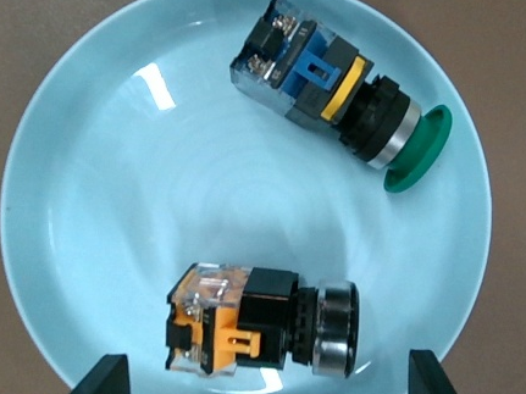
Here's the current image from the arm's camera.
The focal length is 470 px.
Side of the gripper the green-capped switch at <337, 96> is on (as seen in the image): right
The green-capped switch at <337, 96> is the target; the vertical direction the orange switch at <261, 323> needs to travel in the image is up.
